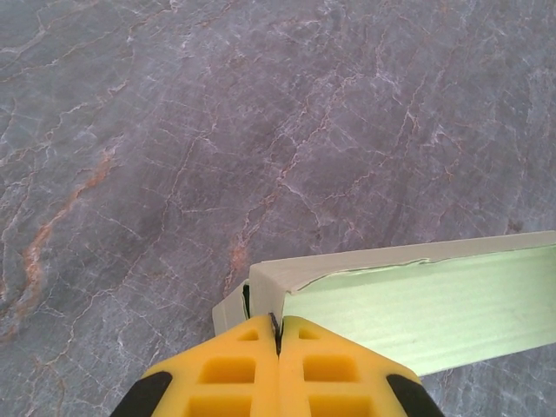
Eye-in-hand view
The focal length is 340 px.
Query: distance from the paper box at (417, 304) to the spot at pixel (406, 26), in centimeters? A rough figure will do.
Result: They're about 32 centimeters apart.
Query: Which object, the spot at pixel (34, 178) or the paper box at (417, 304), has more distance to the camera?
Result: My answer is the spot at pixel (34, 178).
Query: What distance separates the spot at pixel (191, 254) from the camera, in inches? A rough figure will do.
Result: 8 inches from the camera.
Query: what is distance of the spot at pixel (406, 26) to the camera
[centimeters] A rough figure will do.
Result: Its depth is about 34 centimeters.
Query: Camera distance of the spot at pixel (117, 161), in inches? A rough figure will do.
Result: Estimated at 9 inches.
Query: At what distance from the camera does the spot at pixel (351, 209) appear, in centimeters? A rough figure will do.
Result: About 25 centimeters.
